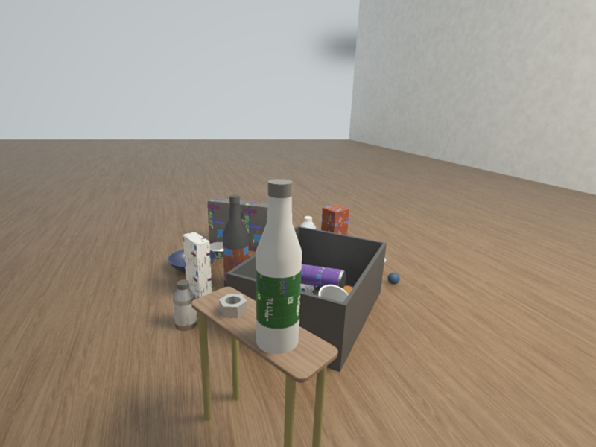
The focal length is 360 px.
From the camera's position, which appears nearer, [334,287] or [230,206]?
[334,287]

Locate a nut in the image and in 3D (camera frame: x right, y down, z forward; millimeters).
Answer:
(232, 308), at (-101, 132, 552)

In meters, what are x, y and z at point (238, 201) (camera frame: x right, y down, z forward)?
(-0.171, -0.063, 1.025)

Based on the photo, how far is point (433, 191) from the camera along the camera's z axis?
252.6 centimetres

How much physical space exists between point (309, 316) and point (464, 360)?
1.285 ft

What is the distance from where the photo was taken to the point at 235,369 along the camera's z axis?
68.1cm

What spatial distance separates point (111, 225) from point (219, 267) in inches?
27.70

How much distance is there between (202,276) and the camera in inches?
40.30

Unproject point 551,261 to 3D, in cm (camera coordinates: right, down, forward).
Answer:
(100.6, 15.2, 141.0)

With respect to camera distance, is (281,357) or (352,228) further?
(352,228)

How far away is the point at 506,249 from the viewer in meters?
1.513

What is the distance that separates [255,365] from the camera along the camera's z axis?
0.801 metres

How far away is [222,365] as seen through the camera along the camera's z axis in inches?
31.39

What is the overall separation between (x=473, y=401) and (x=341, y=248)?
54.8 cm

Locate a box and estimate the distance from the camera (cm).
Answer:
(197, 264), 100.4 cm

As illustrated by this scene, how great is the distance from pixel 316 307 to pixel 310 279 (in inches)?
6.79

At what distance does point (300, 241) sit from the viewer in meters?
1.198

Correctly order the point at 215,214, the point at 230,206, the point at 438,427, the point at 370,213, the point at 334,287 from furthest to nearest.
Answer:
the point at 370,213
the point at 215,214
the point at 230,206
the point at 334,287
the point at 438,427

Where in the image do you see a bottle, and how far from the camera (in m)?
[234, 238], 1.029 m

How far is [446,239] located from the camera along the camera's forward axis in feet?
5.274
